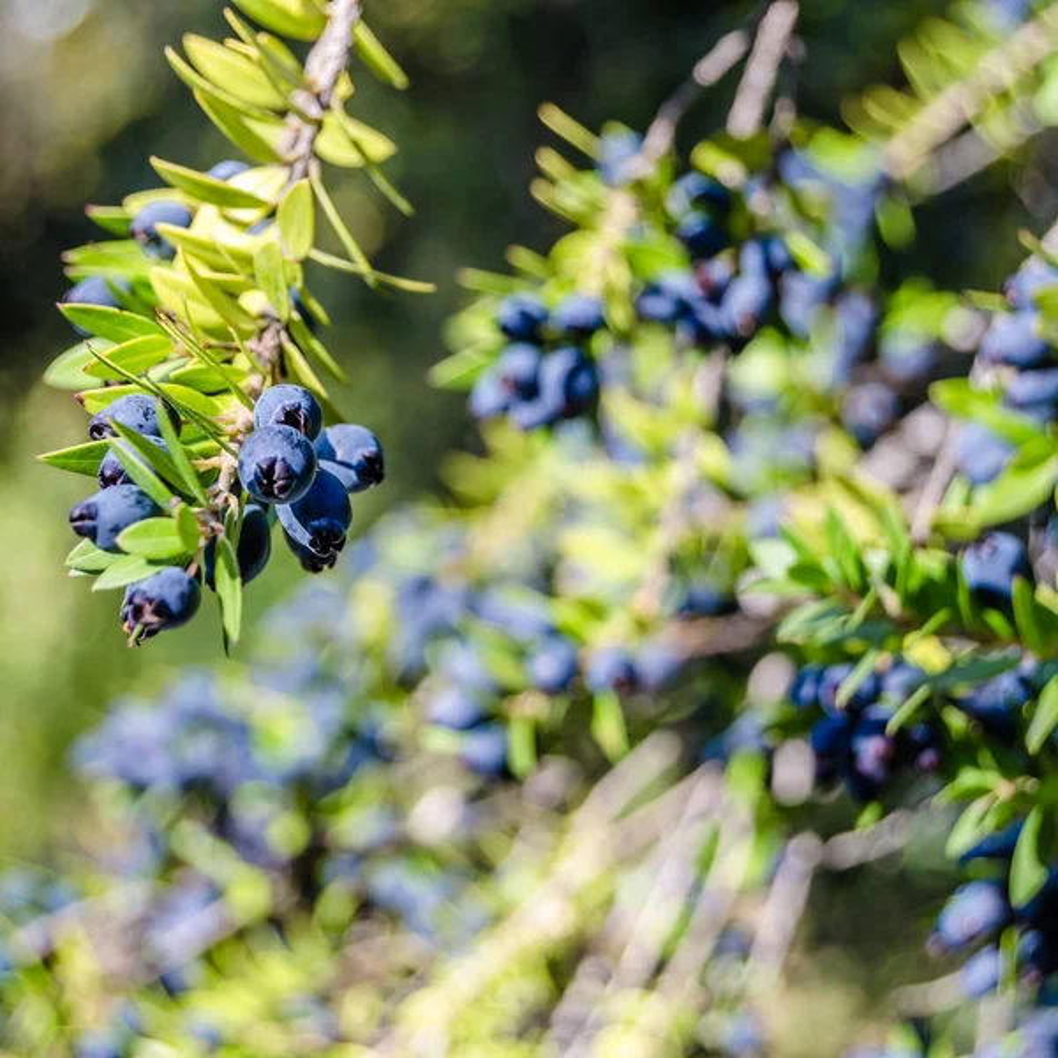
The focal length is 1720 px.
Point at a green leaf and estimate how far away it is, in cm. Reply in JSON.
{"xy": [378, 275], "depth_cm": 21.6}
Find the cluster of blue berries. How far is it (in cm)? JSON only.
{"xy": [270, 484], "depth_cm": 17.7}
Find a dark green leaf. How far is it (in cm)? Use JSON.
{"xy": [78, 457], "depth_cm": 18.7}
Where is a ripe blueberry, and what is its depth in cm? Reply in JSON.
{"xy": [320, 517], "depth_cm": 18.6}
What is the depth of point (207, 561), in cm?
19.0
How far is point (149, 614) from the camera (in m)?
0.18
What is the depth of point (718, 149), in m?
0.26
